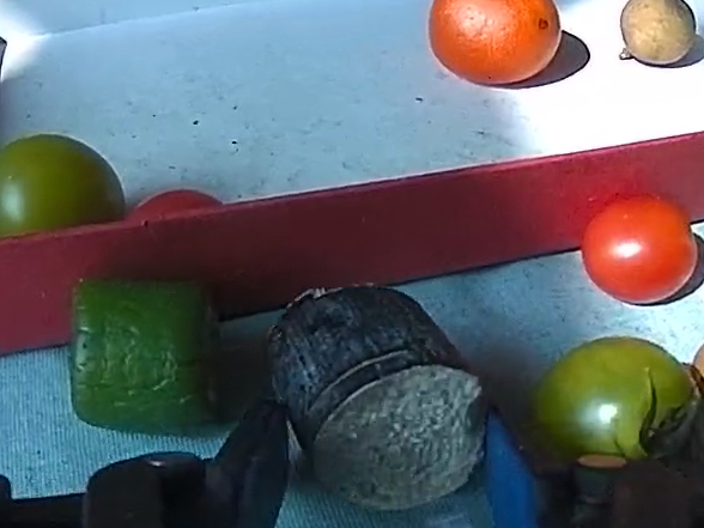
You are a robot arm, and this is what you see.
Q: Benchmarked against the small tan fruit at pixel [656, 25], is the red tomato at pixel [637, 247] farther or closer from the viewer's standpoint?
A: closer
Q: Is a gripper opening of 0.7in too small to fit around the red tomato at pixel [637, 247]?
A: yep
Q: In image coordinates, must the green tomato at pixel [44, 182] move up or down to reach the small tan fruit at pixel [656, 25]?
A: up
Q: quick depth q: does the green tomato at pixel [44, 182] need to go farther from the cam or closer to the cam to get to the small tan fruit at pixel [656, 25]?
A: farther
